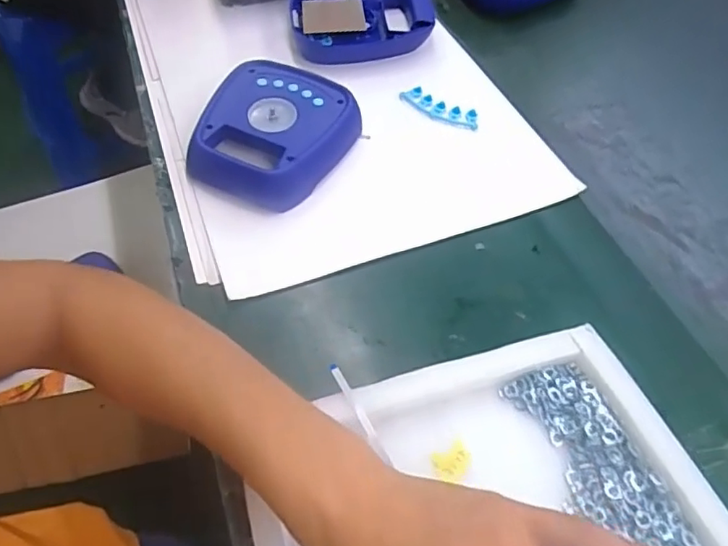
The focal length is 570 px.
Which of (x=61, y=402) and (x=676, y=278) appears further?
(x=61, y=402)

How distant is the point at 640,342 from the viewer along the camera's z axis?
53.3 cm

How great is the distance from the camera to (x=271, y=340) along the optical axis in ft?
1.661

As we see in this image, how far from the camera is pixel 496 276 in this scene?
0.554 metres

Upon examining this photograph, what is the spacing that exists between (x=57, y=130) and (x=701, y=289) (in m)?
1.387

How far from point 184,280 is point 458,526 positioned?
12.63 inches

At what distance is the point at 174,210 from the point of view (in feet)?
1.813

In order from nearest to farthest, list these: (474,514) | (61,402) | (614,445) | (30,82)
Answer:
(474,514) → (614,445) → (61,402) → (30,82)

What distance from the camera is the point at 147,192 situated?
1.057 metres

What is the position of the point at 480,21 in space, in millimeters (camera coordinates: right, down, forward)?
(169, -373, 827)

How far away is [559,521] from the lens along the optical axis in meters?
0.333

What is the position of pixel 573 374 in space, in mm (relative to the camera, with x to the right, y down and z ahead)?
(153, 72, 472)

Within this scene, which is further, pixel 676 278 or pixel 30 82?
pixel 30 82

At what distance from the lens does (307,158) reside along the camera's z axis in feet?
1.844

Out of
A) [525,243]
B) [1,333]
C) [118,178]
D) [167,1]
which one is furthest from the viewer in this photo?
[118,178]

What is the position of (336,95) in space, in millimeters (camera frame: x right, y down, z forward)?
(-31, -194, 600)

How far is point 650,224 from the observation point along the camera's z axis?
0.604 meters

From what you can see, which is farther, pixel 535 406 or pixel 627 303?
pixel 627 303

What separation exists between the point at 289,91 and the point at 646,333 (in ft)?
1.338

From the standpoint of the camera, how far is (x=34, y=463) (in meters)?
0.848

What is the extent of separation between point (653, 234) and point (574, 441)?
0.247 metres

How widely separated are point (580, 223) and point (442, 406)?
241mm

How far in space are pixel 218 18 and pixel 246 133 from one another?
29.1 centimetres
